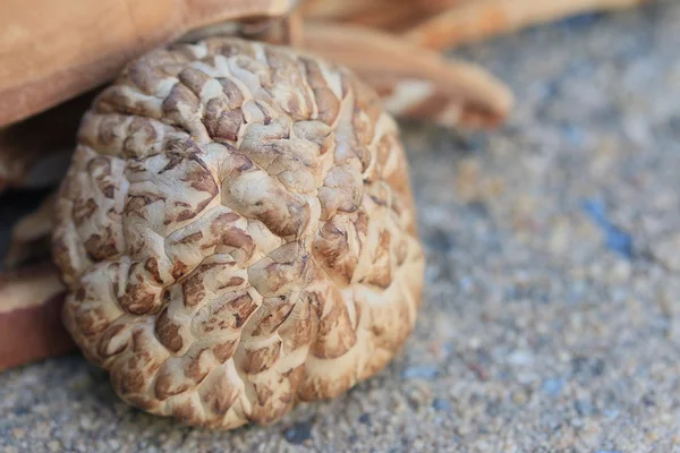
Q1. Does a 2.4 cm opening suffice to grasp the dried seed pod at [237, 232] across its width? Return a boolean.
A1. False

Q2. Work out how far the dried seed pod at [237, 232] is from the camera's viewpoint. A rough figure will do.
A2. Somewhere near 6 in.

